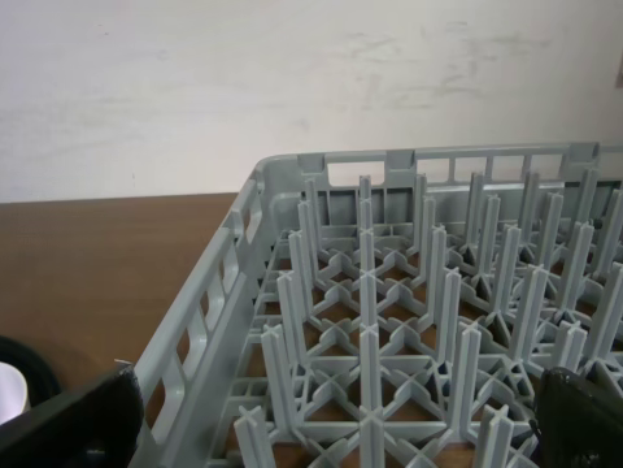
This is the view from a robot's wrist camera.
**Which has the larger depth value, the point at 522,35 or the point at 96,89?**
the point at 96,89

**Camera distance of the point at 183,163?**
~64.3 cm

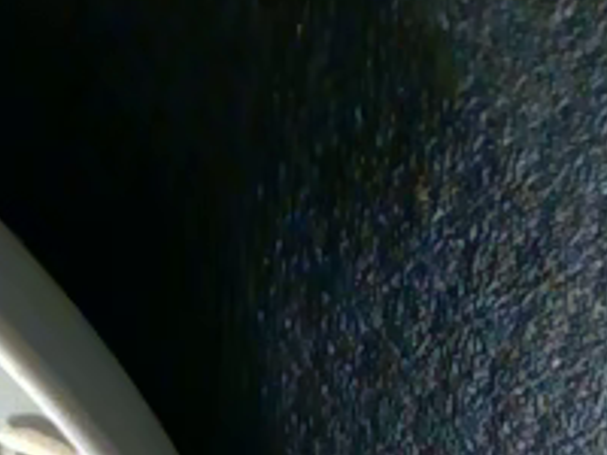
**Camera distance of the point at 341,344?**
~7.6 cm

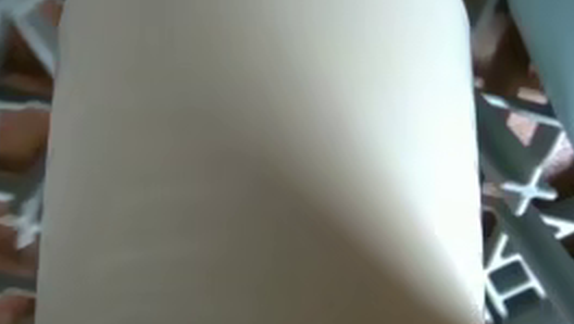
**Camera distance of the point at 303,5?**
~8.5 cm

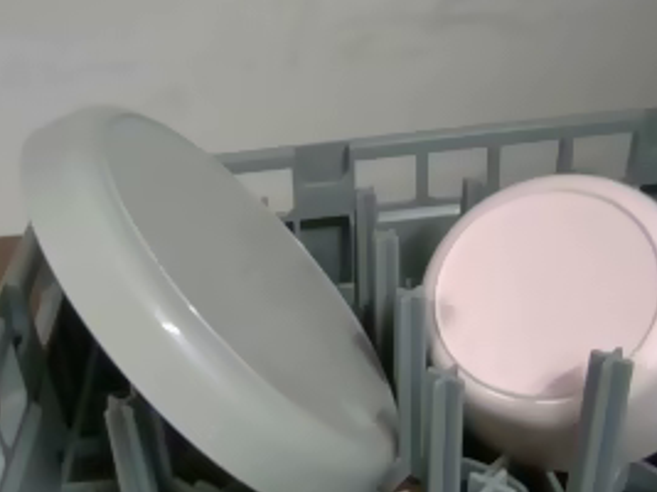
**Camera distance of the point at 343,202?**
~46.6 cm

